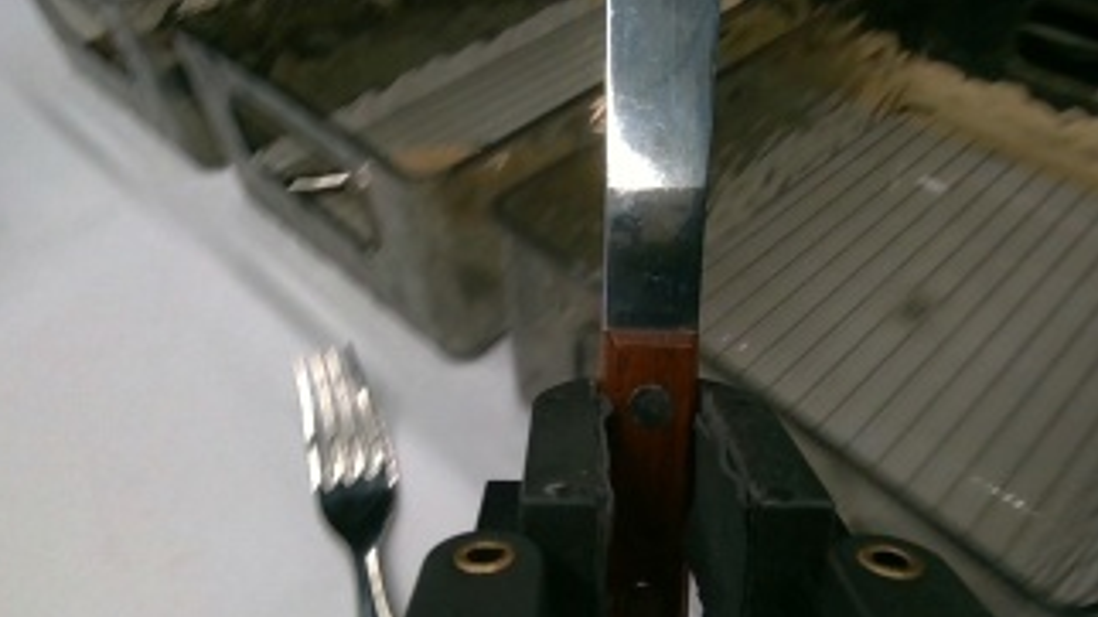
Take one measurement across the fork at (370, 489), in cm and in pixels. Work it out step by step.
Physical span ≈ 2.3 cm
Edge pixels: (322, 504), (397, 482)
Span in pixels = √((397 - 322)² + (504 - 482)²) = 78 px
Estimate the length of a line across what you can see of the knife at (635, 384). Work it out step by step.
Physical span ≈ 1.1 cm
Edge pixels: (600, 383), (692, 386)
Span in pixels = √((692 - 600)² + (386 - 383)²) = 92 px
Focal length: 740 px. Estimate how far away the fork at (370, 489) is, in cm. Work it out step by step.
Depth = focal length × physical span / span in pixels = 740 × 2.3 / 78 = 21.8 cm
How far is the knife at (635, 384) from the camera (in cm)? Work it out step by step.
Depth = focal length × physical span / span in pixels = 740 × 1.1 / 92 = 8.8 cm
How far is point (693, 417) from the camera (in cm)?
9.0
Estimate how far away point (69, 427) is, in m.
0.245
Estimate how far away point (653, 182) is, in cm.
8.7
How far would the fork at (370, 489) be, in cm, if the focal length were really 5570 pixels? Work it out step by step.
Depth = focal length × physical span / span in pixels = 5570 × 2.3 / 78 = 164.2 cm
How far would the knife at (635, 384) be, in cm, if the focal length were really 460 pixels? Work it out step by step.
Depth = focal length × physical span / span in pixels = 460 × 1.1 / 92 = 5.5 cm
